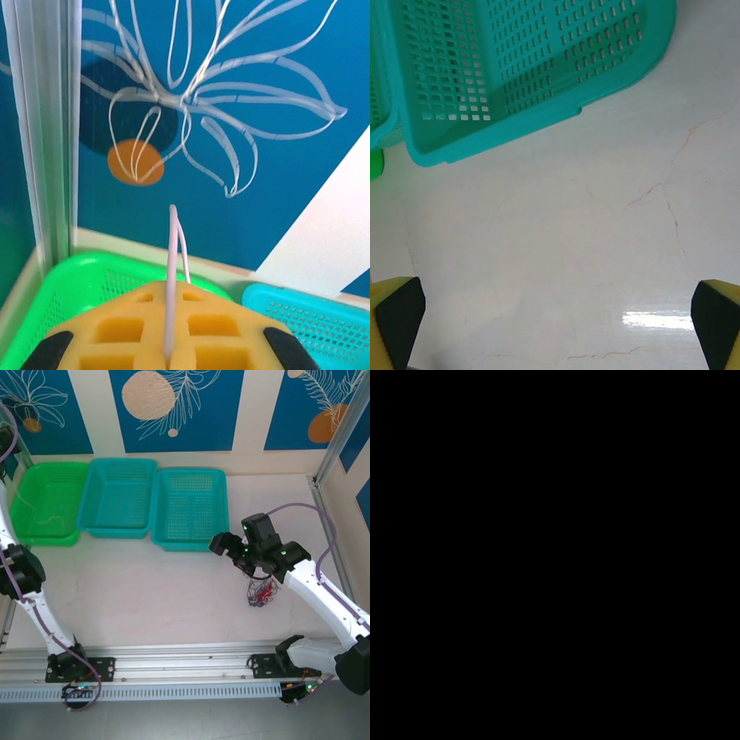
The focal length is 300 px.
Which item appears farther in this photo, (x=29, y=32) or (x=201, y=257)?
(x=201, y=257)

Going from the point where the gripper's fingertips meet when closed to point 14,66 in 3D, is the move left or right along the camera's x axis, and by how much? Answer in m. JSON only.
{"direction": "left", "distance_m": 0.115}

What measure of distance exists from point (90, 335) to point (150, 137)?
0.793 feet

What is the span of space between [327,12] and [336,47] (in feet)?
0.085

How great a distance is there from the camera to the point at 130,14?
21.9cm

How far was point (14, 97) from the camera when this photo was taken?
0.716 ft

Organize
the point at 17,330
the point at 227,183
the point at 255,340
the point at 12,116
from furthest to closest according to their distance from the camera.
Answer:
the point at 17,330 → the point at 227,183 → the point at 12,116 → the point at 255,340

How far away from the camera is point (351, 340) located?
1.493 feet

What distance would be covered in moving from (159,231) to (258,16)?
10.18 inches

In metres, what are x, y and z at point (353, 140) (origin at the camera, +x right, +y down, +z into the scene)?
(0.147, -0.039, 0.275)

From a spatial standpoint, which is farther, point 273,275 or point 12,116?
point 273,275

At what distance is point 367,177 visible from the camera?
30.0 centimetres

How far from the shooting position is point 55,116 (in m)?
0.256

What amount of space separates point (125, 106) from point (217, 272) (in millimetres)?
270

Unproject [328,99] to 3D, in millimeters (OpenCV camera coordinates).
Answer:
(116, -69, 252)

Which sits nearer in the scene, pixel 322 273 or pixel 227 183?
pixel 227 183

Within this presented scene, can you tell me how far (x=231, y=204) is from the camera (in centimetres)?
34.1

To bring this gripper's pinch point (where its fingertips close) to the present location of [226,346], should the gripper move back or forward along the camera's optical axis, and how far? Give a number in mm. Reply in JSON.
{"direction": "back", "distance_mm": 34}

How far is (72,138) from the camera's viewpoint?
29.0 centimetres

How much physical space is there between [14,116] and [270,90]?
204 mm

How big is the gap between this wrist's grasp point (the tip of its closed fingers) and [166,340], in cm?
3.4

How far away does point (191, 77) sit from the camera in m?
0.248

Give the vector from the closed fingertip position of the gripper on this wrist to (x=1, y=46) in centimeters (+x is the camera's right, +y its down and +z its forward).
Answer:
(-11.3, -12.4, 9.2)

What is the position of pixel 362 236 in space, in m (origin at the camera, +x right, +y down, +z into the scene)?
(0.200, 0.059, 0.356)

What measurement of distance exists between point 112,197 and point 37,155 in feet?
0.342

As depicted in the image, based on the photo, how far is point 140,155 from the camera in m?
0.306

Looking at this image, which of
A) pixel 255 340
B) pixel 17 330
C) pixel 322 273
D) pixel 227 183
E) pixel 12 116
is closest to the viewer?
pixel 255 340
